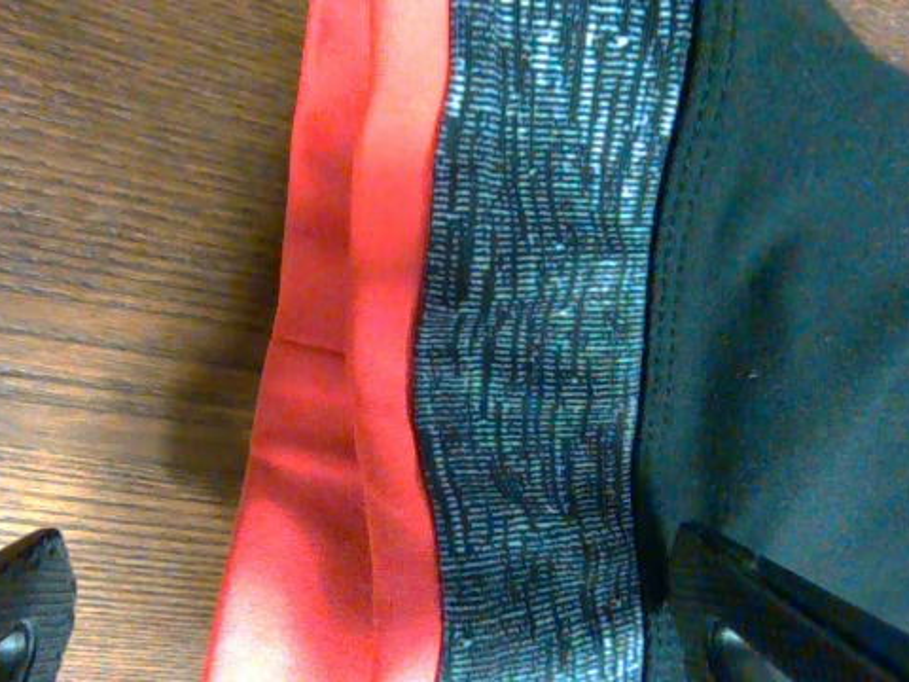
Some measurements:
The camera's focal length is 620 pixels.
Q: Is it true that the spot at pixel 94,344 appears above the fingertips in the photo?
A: yes
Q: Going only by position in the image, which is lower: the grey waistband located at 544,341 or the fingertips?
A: the fingertips
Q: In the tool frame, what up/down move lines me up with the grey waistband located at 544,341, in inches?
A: up: 0.9 in
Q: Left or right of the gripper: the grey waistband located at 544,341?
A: right
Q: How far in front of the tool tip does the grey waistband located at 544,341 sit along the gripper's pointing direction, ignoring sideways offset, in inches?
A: ~1.1 in
